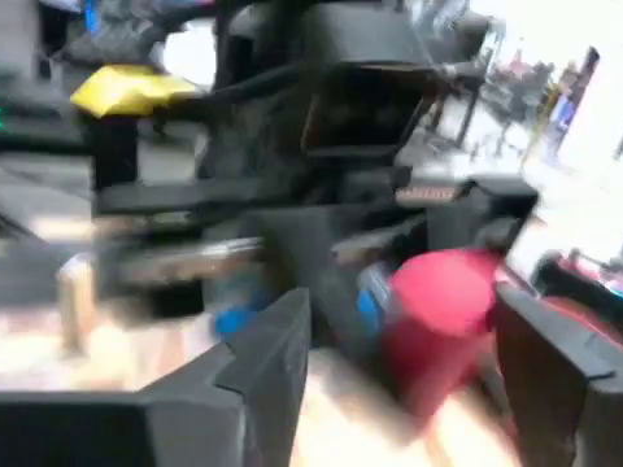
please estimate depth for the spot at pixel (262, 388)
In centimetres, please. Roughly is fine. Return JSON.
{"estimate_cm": 7}

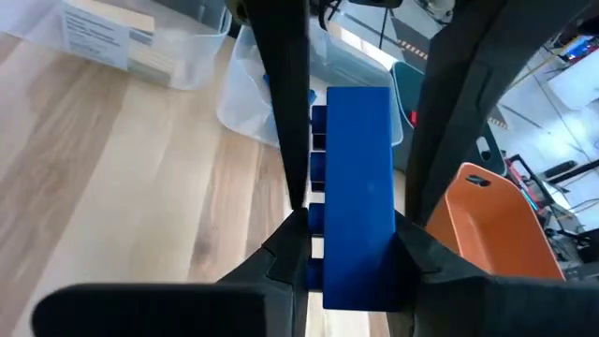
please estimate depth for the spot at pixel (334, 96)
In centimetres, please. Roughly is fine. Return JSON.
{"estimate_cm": 10}

